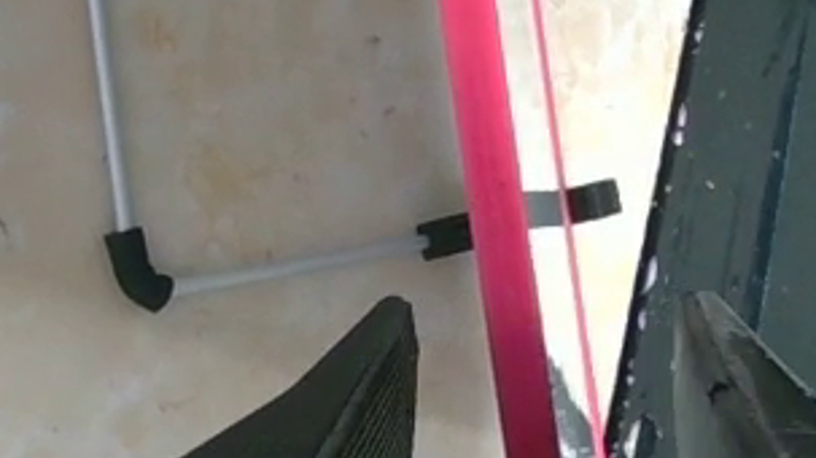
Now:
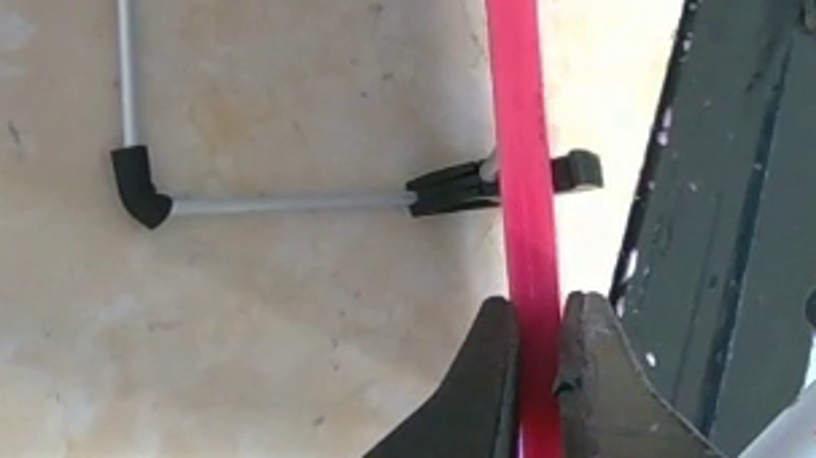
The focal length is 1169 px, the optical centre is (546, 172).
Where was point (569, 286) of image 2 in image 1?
[588, 305]
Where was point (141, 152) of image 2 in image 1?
[136, 234]
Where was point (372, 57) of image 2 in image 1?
[371, 94]
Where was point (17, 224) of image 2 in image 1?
[13, 321]
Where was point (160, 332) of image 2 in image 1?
[171, 411]
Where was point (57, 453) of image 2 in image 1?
out of view
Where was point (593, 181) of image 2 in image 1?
[611, 208]
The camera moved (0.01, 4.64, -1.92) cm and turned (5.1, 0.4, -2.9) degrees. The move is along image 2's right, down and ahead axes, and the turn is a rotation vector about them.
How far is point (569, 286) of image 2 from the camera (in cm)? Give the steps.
In image 1: (588, 305)
Lens distortion: small
Corrected for the turn = (588, 305) rotated by (-5.1, -0.4, 2.9) degrees = (571, 413)
Shift in y = 413 − 286 = 127 px
Pixels from centre = 413 − 172 = 241 px
Depth = (focal length × move down − pixels from centre × move ahead) / shift = (1169 × 4.64 − 241 × (-1.92)) / 127 = (5424.16 − (-462.72)) / 127 = 5886.88 / 127 = 46.4 cm
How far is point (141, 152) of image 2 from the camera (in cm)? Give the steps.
In image 1: (136, 234)
Lens distortion: small
Corrected for the turn = (136, 234) rotated by (-5.1, -0.4, 2.9) degrees = (118, 318)
Shift in y = 318 − 152 = 166 px
Pixels from centre = 318 − 172 = 146 px
Depth = (focal length × move down − pixels from centre × move ahead) / shift = (1169 × 4.64 − 146 × (-1.92)) / 166 = (5424.16 − (-280.32)) / 166 = 5704.48 / 166 = 34.4 cm
